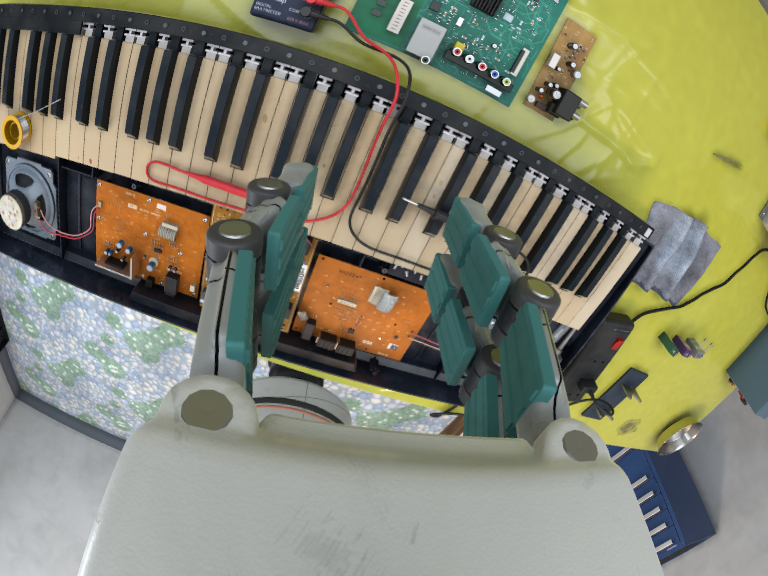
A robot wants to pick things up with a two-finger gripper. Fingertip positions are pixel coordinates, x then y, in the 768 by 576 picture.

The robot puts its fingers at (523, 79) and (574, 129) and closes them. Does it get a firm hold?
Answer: Yes

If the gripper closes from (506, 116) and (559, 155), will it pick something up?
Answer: No

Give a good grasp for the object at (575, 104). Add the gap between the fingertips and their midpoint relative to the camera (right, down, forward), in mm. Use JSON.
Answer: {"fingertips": [[535, 71], [588, 113]], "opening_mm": 81, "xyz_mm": [193, -211, 345]}

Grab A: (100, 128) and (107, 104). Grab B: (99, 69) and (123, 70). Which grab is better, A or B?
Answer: B

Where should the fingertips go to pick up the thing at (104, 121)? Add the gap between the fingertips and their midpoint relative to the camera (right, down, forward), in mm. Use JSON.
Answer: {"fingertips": [[96, 82], [120, 87]], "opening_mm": 32, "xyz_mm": [-267, -197, 267]}

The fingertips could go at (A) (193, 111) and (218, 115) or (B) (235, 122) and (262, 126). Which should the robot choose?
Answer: B

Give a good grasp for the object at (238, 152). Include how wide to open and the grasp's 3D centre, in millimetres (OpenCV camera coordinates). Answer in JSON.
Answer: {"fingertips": [[233, 116], [266, 126]], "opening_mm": 33, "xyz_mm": [-120, -149, 306]}

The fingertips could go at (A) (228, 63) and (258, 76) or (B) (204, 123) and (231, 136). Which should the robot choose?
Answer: B

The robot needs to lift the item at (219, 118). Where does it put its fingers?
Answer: [[206, 109], [237, 116]]

